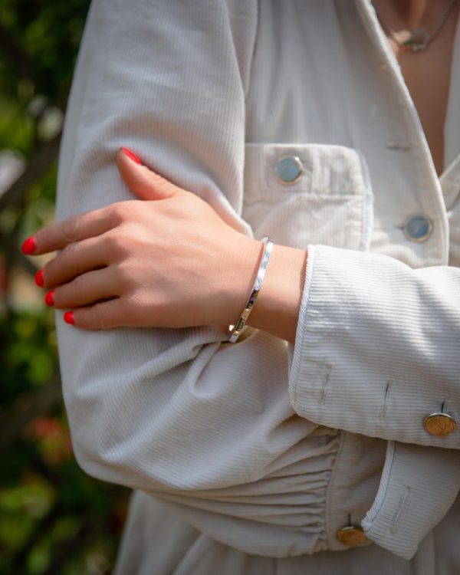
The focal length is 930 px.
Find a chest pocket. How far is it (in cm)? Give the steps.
Pixel: (307, 195)
Endpoints: (244, 175), (372, 214)
Size in the image = √((372 − 244)² + (214 − 175)²) = 134 px
Physical size ≈ 8.7 cm
Distance = focal length × physical size / size in the image = 930 × 8.7 / 134 = 60.4 cm
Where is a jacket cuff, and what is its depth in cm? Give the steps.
Pixel: (376, 346)
Endpoints: (338, 248), (409, 441)
Size in the image = √((409 − 338)² + (441 − 248)²) = 206 px
Physical size ≈ 12.6 cm
Distance = focal length × physical size / size in the image = 930 × 12.6 / 206 = 56.9 cm
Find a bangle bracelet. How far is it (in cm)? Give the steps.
Pixel: (253, 291)
Endpoints: (233, 343), (271, 239)
Size in the image = √((271 − 233)² + (343 − 239)²) = 111 px
Physical size ≈ 6.9 cm
Distance = focal length × physical size / size in the image = 930 × 6.9 / 111 = 57.8 cm
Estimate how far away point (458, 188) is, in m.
0.617
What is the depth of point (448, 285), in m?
0.579
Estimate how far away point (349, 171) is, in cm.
61.4
